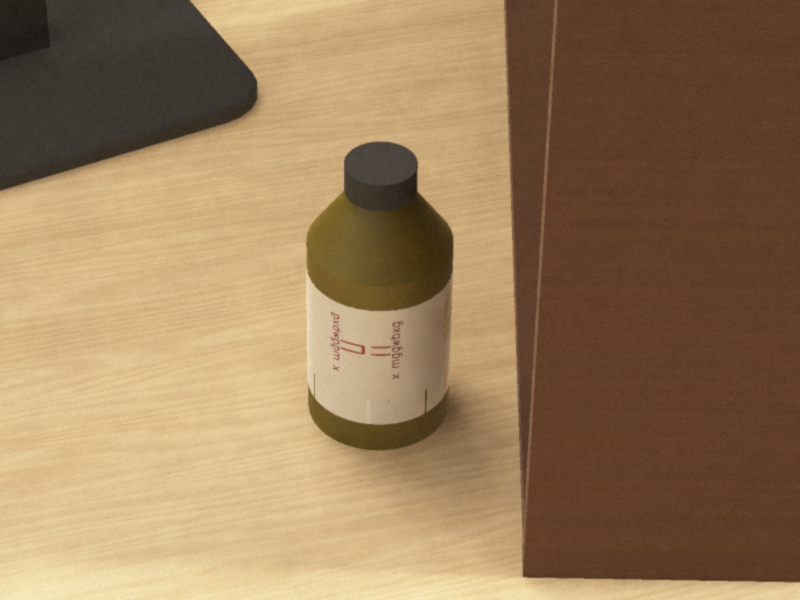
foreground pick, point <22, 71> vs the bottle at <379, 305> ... bottle at <379, 305>
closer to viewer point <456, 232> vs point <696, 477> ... point <696, 477>
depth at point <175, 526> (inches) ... 42.9
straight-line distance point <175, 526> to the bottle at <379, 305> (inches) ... 4.9
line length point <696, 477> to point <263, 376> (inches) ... 8.7
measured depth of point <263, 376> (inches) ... 45.7
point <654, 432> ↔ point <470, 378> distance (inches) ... 6.3
